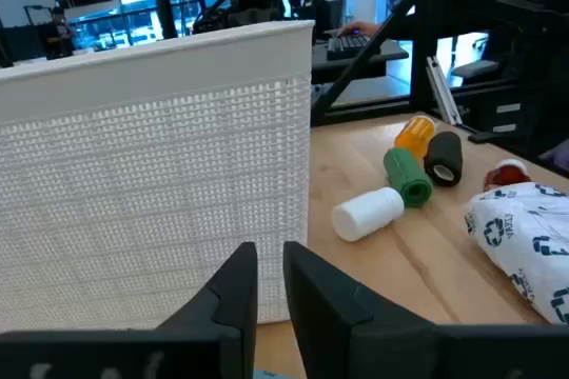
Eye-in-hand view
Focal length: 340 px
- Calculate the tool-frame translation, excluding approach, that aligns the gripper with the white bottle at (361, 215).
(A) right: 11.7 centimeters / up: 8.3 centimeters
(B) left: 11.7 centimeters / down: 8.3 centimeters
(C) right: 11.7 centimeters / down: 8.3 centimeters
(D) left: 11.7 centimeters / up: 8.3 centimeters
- (C) right: 11.7 centimeters / down: 8.3 centimeters
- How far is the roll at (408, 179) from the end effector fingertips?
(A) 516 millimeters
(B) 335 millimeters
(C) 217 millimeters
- (B) 335 millimeters
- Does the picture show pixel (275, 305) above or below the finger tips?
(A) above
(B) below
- (B) below
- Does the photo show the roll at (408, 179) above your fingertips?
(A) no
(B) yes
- (B) yes
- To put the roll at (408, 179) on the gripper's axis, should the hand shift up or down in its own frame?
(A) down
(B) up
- (A) down
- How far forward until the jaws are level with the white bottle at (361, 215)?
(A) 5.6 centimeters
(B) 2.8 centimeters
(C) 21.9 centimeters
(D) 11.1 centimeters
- (C) 21.9 centimeters
